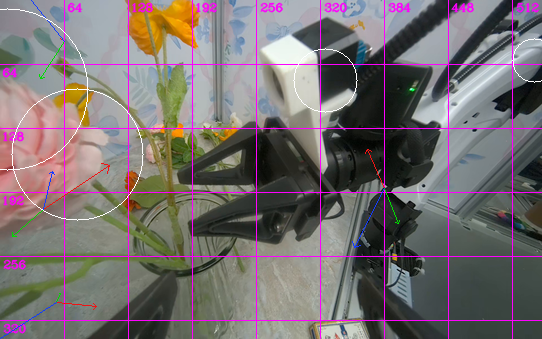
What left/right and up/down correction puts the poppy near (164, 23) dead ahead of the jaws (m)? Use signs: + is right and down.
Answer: -0.107, -0.129
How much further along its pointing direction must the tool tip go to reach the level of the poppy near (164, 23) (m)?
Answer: 0.180
